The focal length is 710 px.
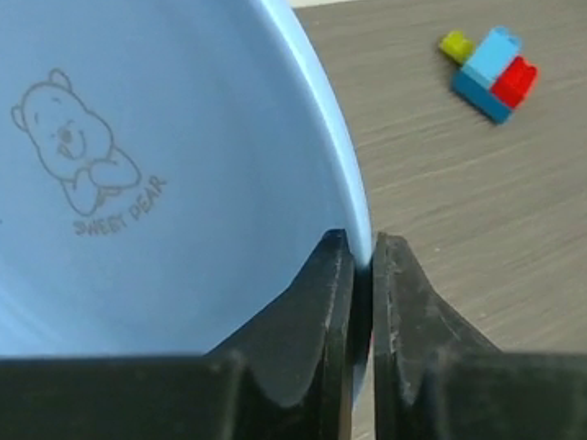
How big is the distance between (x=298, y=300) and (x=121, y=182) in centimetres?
9.4

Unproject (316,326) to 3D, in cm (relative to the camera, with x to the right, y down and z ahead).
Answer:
(0.3, 1.4, 9.3)

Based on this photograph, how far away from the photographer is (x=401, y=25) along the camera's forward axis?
69.1 cm

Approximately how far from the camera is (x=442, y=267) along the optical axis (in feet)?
1.882

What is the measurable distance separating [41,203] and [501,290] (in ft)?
1.483

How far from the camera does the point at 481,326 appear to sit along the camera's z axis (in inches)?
21.97

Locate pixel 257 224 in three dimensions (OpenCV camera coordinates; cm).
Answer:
(-0.8, 0.1, 16.6)

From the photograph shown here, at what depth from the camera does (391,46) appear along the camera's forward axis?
2.213ft

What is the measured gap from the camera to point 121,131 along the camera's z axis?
0.177 m

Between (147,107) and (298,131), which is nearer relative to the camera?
(298,131)

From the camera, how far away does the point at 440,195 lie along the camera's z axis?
0.606 m

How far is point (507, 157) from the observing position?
648 mm

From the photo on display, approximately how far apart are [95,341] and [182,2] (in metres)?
0.105

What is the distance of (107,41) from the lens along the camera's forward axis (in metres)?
0.168

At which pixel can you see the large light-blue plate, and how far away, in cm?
[5, 61], 18.5 cm

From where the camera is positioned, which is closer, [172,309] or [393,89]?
[172,309]

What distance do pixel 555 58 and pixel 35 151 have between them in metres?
0.667
